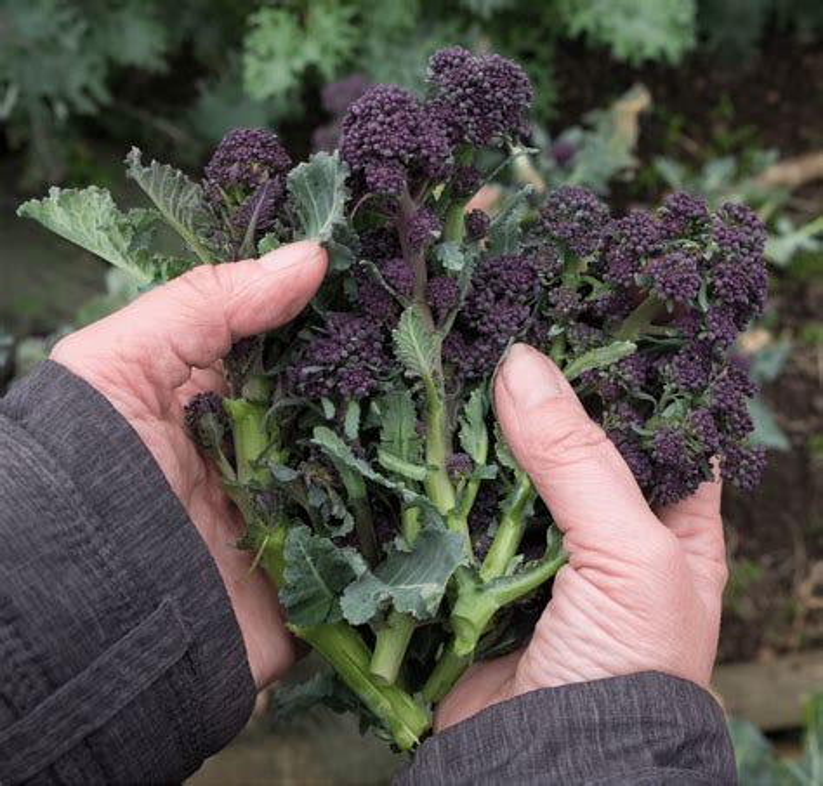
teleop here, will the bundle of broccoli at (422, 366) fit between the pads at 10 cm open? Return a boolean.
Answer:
false
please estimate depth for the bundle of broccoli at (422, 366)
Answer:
53.8 cm
